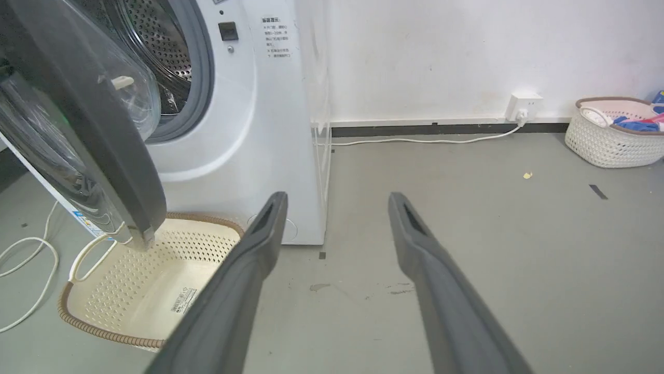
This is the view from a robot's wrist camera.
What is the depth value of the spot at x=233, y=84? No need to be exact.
Approximately 0.38 m.
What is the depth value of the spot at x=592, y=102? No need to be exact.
Approximately 0.82 m.
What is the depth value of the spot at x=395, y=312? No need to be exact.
Approximately 0.52 m.
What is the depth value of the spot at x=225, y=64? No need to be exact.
Approximately 0.36 m.
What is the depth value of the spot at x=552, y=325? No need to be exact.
Approximately 0.47 m.
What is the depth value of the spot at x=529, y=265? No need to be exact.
Approximately 0.57 m.
